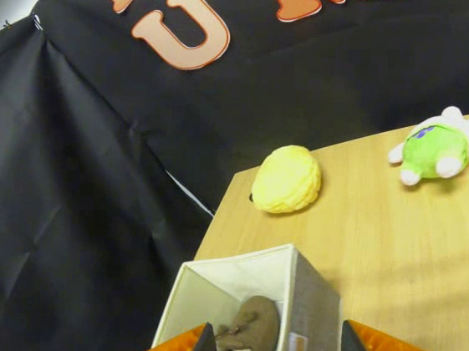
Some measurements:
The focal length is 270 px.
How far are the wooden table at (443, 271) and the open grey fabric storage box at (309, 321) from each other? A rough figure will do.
around 224 millimetres

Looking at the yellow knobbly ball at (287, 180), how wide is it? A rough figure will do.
around 144 millimetres

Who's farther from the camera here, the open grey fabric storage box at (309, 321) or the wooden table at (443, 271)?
the wooden table

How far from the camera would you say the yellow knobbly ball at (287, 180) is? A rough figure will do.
around 546 millimetres

